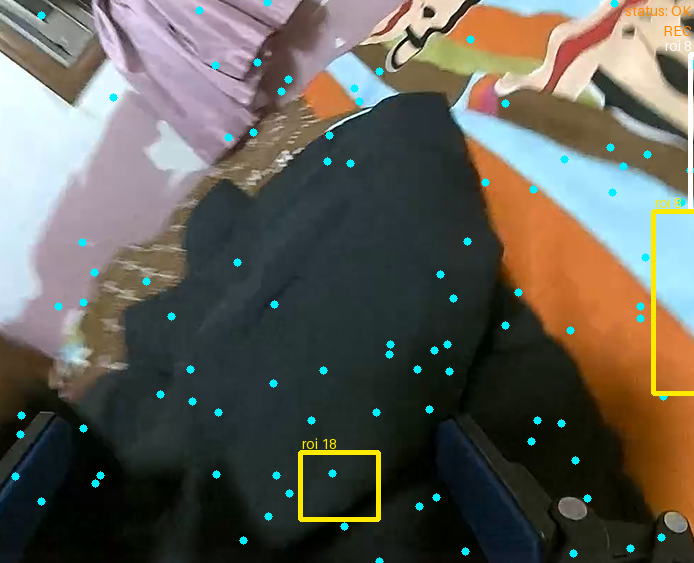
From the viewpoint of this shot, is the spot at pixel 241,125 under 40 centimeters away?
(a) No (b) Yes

a

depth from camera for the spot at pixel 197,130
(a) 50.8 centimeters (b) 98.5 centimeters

b

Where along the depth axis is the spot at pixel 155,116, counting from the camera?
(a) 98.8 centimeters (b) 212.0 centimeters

a

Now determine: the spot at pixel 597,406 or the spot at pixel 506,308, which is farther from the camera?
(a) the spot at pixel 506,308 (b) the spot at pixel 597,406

a

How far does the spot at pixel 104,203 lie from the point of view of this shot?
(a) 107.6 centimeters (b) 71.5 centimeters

a

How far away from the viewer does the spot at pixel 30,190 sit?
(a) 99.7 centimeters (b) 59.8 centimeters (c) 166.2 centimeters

a

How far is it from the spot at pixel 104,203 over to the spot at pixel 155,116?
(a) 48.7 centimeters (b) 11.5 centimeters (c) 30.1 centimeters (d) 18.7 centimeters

c

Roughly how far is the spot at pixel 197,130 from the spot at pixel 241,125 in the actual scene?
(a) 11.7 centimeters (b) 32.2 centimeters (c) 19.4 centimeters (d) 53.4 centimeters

a

